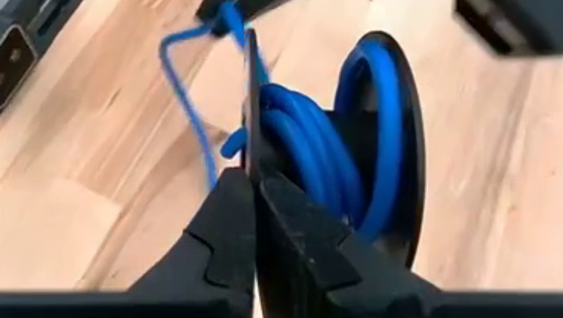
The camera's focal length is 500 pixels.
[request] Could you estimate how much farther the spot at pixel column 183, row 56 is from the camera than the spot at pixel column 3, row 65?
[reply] 66mm.
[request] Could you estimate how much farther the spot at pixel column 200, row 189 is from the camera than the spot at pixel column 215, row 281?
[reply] 241mm.
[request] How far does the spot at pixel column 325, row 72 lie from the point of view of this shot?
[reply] 348mm.
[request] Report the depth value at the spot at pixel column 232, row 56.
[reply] 335mm.
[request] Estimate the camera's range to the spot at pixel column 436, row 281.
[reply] 321mm.
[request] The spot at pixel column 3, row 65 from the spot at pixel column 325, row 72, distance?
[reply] 208mm.
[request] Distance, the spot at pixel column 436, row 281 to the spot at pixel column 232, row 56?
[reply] 190mm.
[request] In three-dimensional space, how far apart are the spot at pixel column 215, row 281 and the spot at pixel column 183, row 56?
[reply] 284mm.
